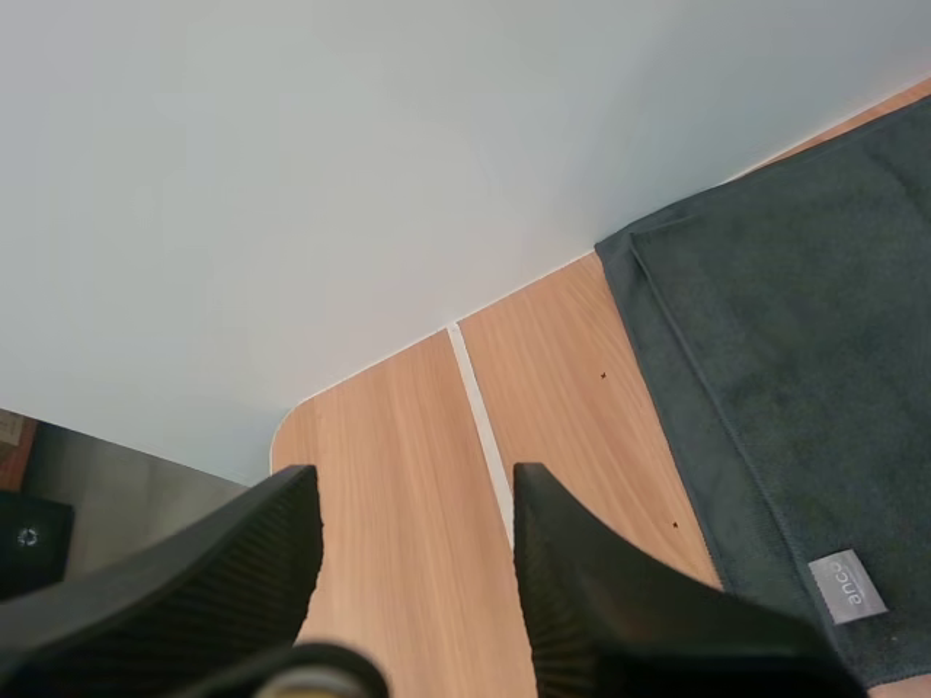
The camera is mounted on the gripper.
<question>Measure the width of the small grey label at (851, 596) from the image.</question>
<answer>2.7cm</answer>
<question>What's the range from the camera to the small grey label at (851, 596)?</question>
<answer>30.5cm</answer>
